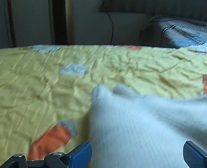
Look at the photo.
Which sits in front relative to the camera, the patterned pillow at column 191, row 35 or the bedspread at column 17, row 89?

The bedspread.

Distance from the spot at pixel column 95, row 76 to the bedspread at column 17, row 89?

193 millimetres.

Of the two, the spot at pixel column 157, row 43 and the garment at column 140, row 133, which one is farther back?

The spot at pixel column 157, row 43.

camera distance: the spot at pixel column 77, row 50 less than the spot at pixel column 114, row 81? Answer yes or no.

No.

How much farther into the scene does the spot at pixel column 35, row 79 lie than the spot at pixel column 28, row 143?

170 millimetres.

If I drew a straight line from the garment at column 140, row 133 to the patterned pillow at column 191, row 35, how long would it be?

818 millimetres.

